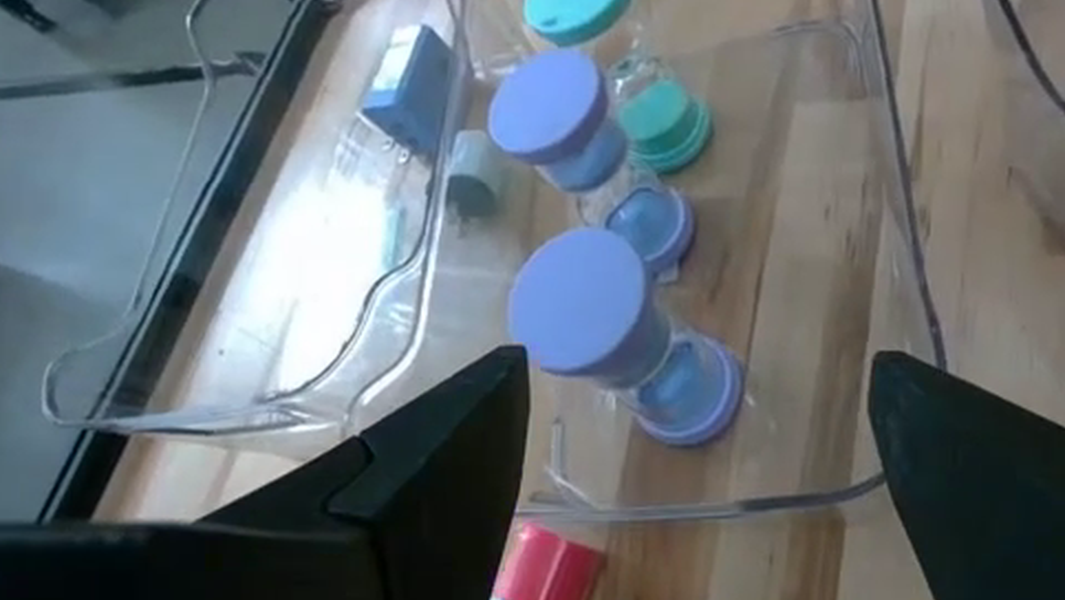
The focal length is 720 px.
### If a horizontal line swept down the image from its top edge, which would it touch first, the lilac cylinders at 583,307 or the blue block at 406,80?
the blue block

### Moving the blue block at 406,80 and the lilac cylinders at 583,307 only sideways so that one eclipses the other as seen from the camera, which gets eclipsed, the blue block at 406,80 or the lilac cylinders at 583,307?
the blue block

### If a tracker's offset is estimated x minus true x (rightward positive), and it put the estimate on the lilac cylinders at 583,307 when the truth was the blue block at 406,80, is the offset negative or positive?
positive

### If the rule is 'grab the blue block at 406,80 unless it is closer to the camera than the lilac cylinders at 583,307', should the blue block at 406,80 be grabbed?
yes

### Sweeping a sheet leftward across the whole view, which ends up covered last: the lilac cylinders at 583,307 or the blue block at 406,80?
the blue block

